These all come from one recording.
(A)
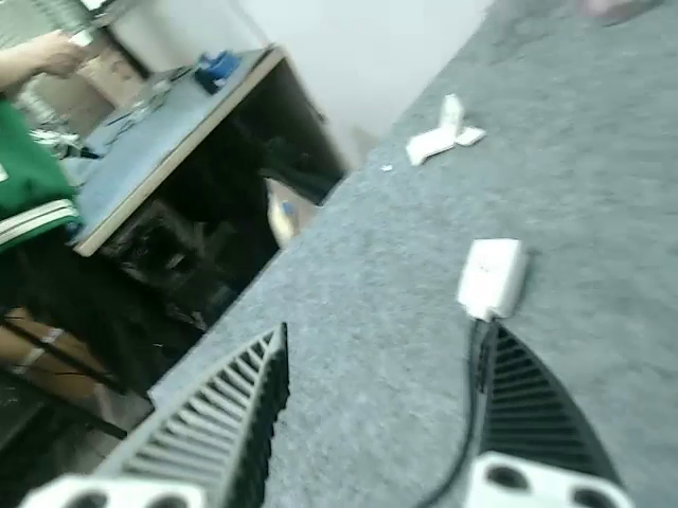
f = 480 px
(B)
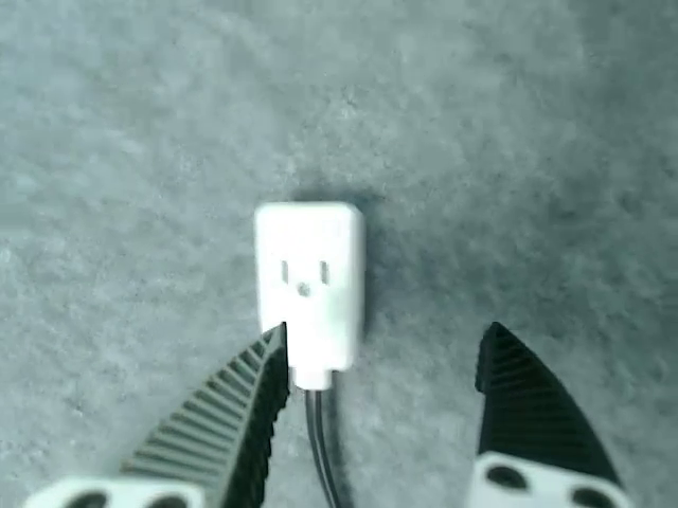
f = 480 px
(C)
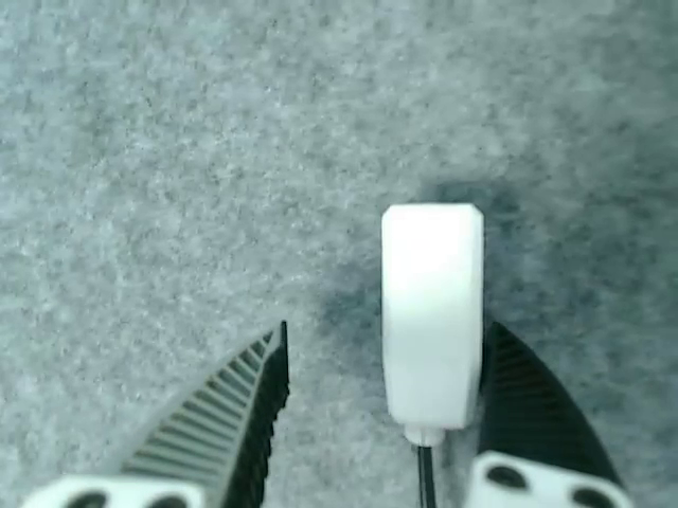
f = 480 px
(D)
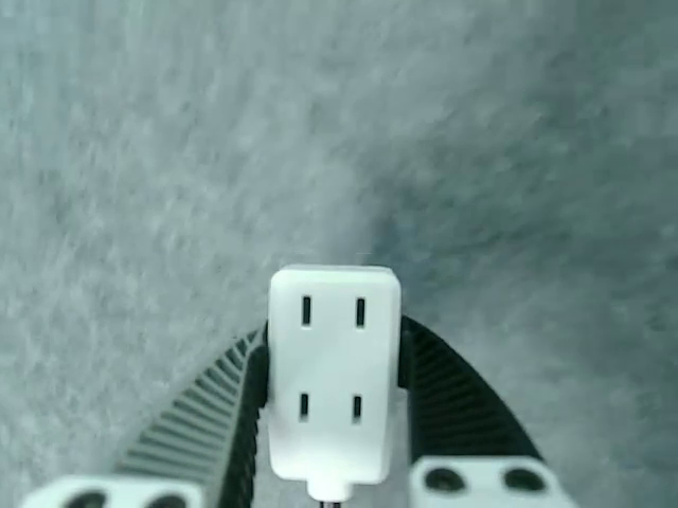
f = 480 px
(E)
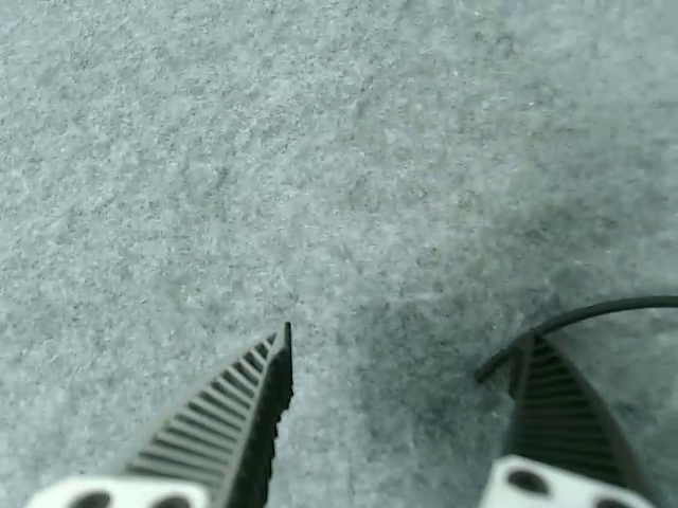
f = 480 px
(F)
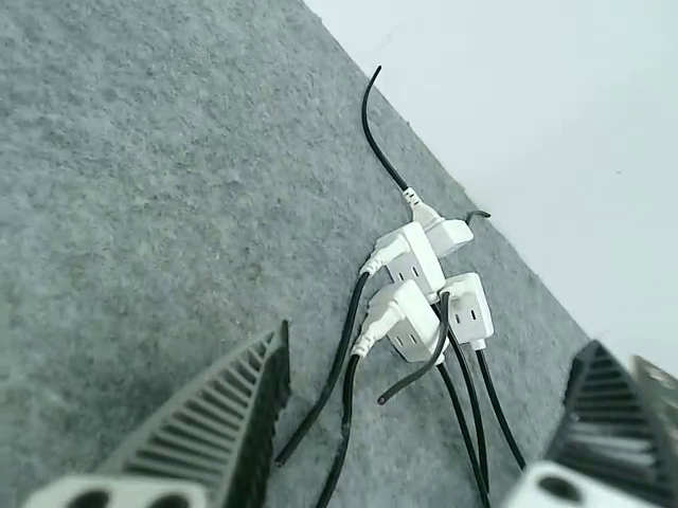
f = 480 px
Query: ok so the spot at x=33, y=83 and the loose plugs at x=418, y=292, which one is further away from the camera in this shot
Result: The loose plugs at x=418, y=292, I'd say.
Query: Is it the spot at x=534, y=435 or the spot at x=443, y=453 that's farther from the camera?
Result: The spot at x=534, y=435 is farther.
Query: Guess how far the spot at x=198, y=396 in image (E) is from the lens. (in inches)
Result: Somewhere near 3.6 inches.
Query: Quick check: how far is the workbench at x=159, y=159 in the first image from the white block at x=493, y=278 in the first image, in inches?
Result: 41.0 inches or so.
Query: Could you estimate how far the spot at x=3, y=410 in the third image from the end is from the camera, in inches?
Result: Close to 8.0 inches.
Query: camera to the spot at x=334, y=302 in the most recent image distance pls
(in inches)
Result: Close to 11.0 inches.
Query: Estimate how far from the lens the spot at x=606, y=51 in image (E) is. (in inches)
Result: The camera is 6.7 inches from the spot at x=606, y=51 in image (E).
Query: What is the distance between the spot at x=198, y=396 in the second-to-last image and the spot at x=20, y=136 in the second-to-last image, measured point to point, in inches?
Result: Looks like 8.5 inches.
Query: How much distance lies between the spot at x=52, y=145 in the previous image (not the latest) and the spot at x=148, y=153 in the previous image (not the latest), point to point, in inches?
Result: Looks like 2.3 inches.
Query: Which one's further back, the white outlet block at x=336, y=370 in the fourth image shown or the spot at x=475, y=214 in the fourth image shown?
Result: That's the spot at x=475, y=214 in the fourth image shown.
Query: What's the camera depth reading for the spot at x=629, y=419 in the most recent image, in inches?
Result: Estimated at 3.8 inches.
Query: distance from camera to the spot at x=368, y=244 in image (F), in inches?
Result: Approximately 13.0 inches.
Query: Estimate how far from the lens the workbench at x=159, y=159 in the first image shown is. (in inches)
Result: Maybe 45.4 inches.
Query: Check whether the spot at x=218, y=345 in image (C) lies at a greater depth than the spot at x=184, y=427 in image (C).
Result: Yes
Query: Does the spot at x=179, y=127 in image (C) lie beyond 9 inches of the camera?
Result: No
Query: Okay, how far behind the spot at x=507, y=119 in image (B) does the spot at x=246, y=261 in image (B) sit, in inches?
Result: Around 0.9 inches, I think.
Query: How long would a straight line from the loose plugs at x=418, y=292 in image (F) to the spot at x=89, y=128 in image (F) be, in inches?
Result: Around 7.7 inches, point to point.
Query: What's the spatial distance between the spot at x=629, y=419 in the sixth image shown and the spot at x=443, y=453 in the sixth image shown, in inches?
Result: Around 8.8 inches.
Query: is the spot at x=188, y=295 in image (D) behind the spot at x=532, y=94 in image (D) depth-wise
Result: Yes
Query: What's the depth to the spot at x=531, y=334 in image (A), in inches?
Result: The camera is 10.4 inches from the spot at x=531, y=334 in image (A).
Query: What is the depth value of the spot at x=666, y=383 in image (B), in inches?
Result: 5.4 inches.
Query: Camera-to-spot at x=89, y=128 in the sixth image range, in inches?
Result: The depth is 8.0 inches.
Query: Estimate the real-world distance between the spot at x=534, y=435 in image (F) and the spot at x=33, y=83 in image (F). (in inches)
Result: Roughly 16.6 inches in a straight line.
